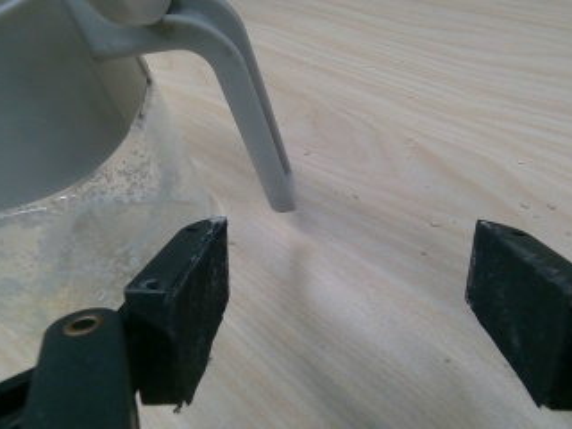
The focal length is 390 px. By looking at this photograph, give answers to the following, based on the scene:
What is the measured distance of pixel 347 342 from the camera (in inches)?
4.95

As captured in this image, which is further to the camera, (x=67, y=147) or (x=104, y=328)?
(x=67, y=147)

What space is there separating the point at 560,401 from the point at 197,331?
67mm

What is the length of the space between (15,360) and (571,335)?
0.168 meters

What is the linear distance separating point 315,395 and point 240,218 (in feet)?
0.261

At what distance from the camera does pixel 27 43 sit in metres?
0.074

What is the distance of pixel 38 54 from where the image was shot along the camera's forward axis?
76 millimetres

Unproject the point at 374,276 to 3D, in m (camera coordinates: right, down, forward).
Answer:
(0.032, 0.022, 0.140)

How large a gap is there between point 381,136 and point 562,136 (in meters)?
0.082

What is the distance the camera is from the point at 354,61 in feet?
0.791

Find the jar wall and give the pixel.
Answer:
[67, 242]

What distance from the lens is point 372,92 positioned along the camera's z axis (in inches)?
8.49

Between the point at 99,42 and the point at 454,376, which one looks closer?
the point at 99,42

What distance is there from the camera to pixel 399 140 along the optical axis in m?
0.186

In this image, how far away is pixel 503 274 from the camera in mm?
81

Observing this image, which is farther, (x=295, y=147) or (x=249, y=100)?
(x=295, y=147)

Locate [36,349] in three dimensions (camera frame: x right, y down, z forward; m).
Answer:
(-0.089, 0.048, 0.144)

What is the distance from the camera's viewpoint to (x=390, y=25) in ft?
0.871
